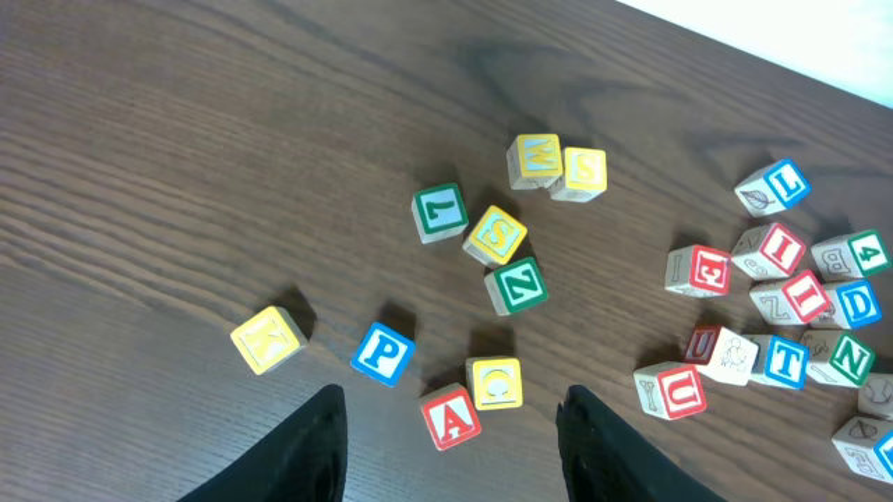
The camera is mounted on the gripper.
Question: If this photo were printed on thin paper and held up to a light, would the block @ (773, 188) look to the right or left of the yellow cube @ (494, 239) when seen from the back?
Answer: left

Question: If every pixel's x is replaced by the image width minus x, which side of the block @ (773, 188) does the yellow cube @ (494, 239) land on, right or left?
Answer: right

